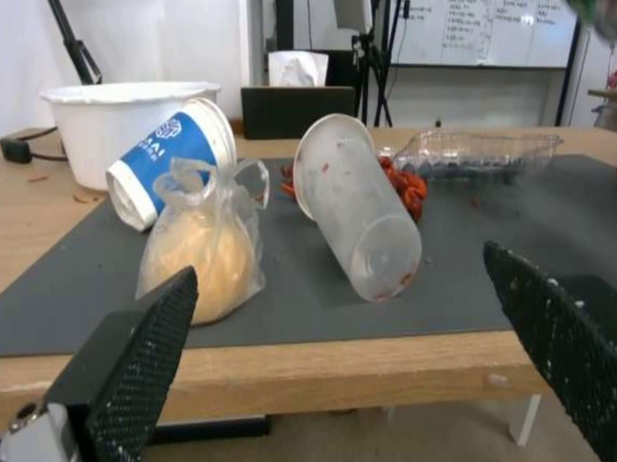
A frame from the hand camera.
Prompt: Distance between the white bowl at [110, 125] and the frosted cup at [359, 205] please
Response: 31.1 cm.

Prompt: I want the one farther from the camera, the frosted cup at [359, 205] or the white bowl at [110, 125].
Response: The white bowl.

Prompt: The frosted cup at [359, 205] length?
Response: 14.9 cm.

